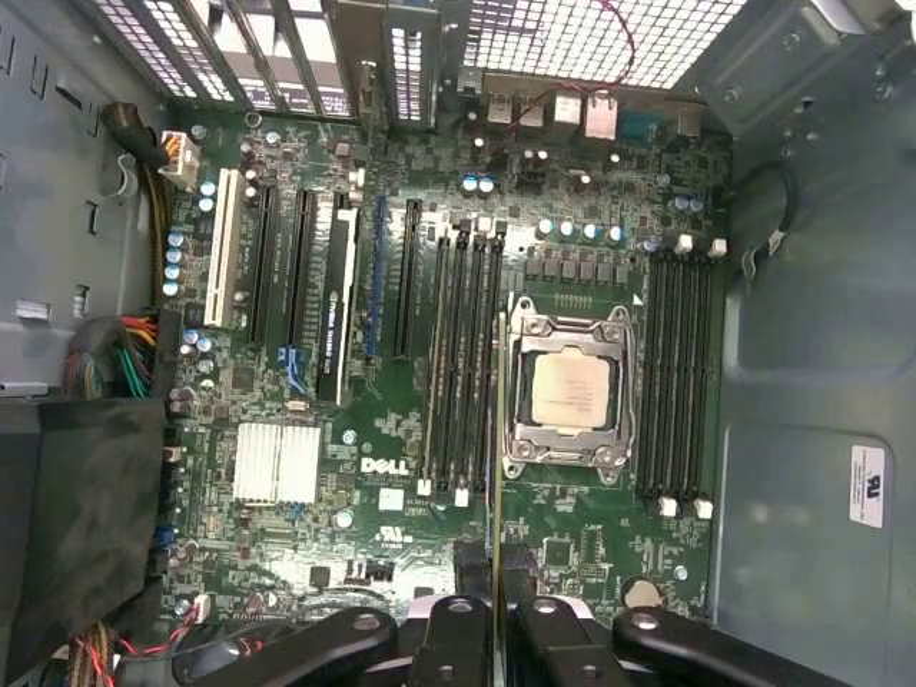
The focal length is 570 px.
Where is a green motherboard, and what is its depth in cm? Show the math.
Position in the image: (580, 218)
Edge pixels: (181, 363), (648, 381)
Size in pixels = √((648 - 181)² + (381 - 363)²) = 467 px
Physical size ≈ 26.5 cm
Distance = focal length · physical size / size in pixels = 570 · 26.5 / 467 = 32.3 cm
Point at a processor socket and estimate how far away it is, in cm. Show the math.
Position in the image: (570, 411)
Edge pixels: (568, 464), (572, 318)
Size in pixels = √((572 - 568)² + (464 - 318)²) = 146 px
Physical size ≈ 8.3 cm
Distance = focal length · physical size / size in pixels = 570 · 8.3 / 146 = 32.4 cm
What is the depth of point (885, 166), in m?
0.225
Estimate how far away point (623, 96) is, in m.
0.309
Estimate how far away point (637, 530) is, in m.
0.326
